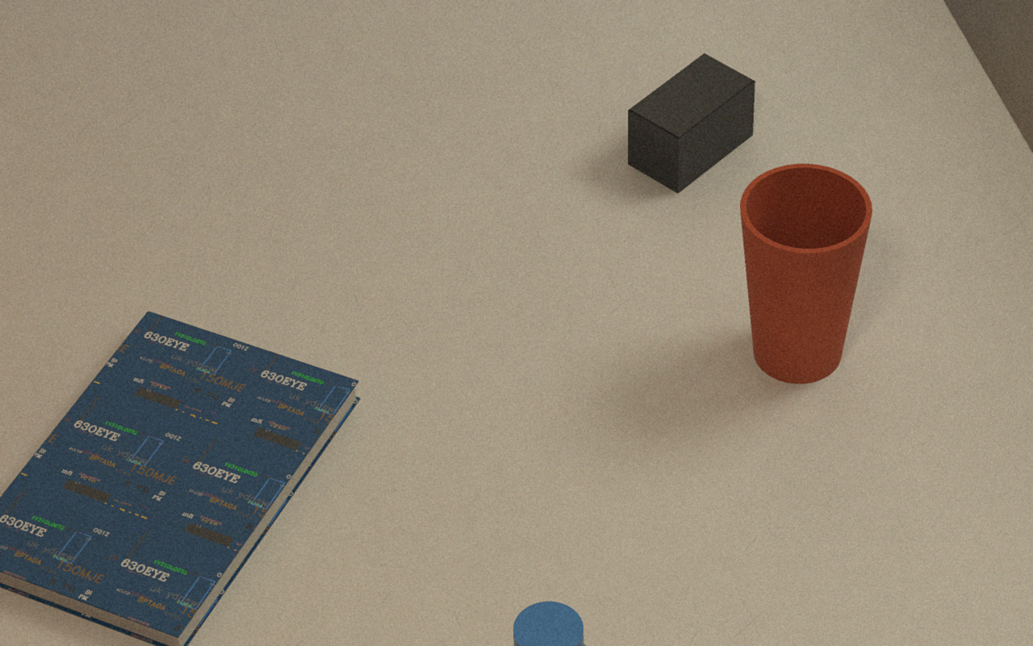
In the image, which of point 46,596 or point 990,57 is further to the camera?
point 990,57

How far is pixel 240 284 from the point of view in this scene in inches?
60.80

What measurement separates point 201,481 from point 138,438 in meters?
0.04

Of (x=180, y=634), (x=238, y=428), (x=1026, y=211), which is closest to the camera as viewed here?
(x=180, y=634)

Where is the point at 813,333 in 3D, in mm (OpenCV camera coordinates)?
(149, 5, 1451)

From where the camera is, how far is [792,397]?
147.5 centimetres

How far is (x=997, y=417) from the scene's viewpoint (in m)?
1.46

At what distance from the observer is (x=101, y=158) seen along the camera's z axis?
1619 mm

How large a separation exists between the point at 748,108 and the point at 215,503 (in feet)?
1.28

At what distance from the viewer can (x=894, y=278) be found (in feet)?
5.03

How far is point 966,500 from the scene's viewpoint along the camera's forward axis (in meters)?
1.42

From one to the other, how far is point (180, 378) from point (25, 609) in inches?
6.06

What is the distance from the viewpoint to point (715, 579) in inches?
54.77

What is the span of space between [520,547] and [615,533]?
0.153 ft

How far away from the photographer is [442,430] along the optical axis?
1.47 meters

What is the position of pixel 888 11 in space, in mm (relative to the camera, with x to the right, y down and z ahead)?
(217, -182, 1692)

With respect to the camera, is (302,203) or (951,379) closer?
(951,379)

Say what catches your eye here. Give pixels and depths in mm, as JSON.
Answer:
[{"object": "box", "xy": [691, 123], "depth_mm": 1564}]
